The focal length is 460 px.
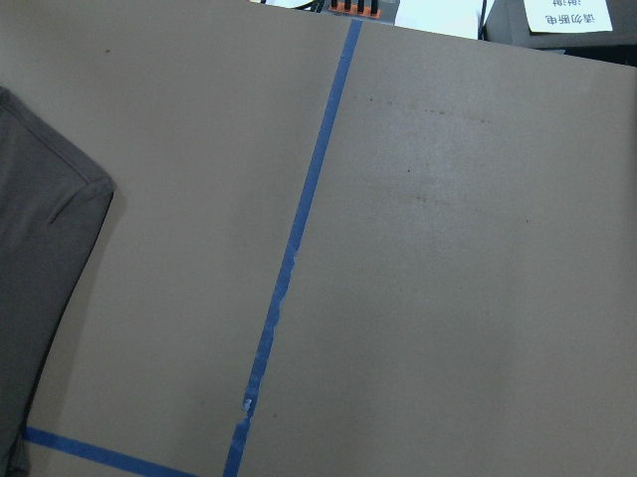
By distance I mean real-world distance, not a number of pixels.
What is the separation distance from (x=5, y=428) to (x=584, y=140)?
0.50 m

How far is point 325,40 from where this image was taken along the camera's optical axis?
417mm

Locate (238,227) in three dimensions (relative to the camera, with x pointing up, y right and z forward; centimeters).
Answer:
(0.8, -6.6, 37.4)

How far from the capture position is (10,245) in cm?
37.9

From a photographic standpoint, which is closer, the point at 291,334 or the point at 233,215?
the point at 291,334

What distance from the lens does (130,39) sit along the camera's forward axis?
16.82 inches

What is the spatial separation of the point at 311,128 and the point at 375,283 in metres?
0.14

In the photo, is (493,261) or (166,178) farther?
(166,178)

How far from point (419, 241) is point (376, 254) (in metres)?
0.04

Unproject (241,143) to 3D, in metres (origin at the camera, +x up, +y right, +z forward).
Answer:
(0.080, -0.067, 0.394)

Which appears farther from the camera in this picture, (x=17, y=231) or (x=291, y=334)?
(x=17, y=231)

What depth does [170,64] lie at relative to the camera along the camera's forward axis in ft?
1.37

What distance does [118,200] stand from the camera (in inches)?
15.20

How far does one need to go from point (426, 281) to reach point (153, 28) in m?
0.34

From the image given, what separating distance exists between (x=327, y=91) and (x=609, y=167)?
0.791ft

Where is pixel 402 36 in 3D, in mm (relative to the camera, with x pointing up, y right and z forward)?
(181, 75, 414)

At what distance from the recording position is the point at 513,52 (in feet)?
1.33

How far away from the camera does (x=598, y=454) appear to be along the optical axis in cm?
31.8

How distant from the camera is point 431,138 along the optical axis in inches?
15.24

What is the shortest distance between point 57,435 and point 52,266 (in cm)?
12.9

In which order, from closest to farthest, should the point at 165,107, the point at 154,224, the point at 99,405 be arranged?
the point at 99,405, the point at 154,224, the point at 165,107

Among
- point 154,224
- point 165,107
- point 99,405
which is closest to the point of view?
point 99,405

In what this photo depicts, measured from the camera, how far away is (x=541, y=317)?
34.5cm
